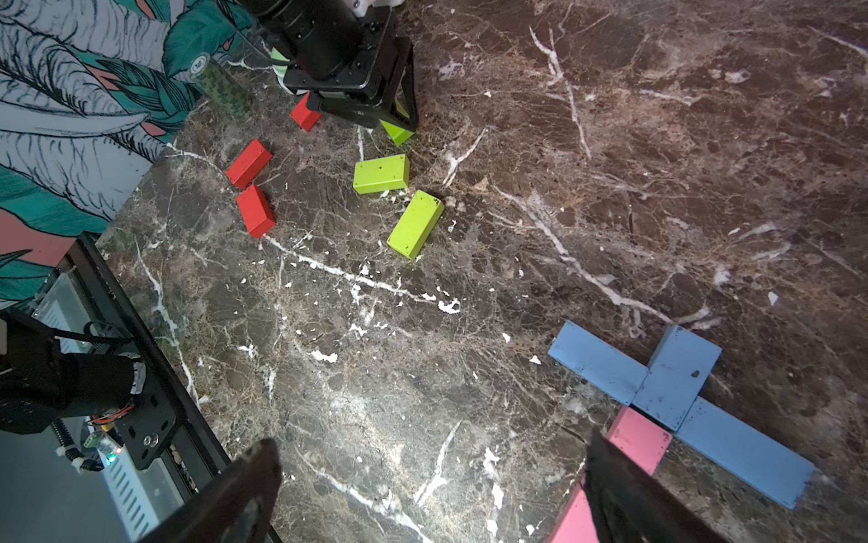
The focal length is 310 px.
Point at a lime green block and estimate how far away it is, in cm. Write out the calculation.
Location: (423, 211)
Edge pixels: (399, 252), (432, 196)
Span in the image = sqrt((432 - 399)**2 + (252 - 196)**2) = 65 px
True span ~ 6.0 cm
Depth = focal length * true span / span in the image = 310 * 6.0 / 65 = 28.6 cm
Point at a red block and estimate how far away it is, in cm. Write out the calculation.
Location: (248, 164)
Edge pixels: (232, 183), (264, 147)
Span in the image = sqrt((264 - 232)**2 + (183 - 147)**2) = 48 px
True span ~ 6.1 cm
Depth = focal length * true span / span in the image = 310 * 6.1 / 48 = 39.4 cm
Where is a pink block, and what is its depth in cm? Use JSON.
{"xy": [637, 436], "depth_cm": 20.3}
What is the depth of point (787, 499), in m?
0.175
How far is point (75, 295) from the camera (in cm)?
47.1
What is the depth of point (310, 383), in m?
0.306
